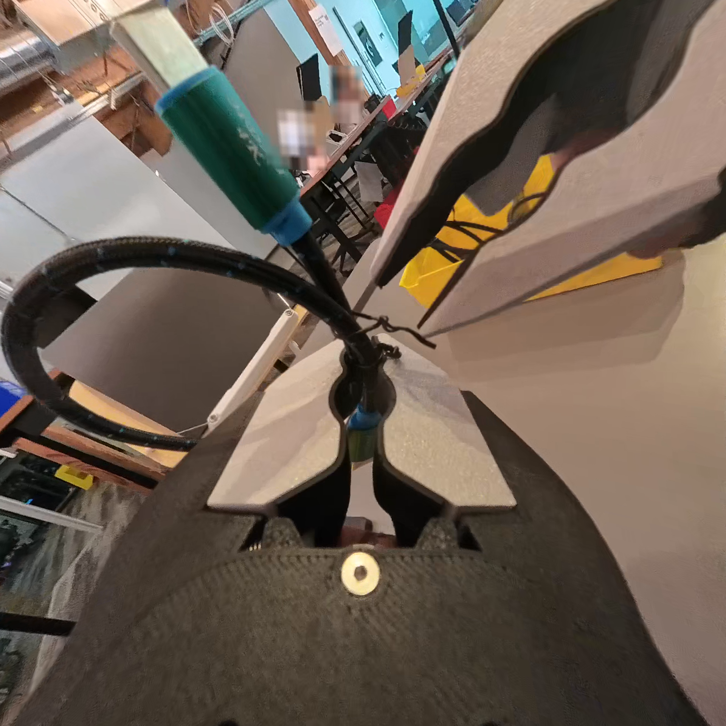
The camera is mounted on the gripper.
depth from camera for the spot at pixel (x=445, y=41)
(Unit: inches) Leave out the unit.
169
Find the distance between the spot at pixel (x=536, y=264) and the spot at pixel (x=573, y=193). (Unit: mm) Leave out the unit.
15
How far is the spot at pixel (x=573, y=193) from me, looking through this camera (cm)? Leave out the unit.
7
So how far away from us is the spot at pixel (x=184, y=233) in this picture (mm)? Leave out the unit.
4302
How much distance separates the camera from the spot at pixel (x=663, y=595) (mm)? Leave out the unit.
194
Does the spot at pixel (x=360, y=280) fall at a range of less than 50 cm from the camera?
no
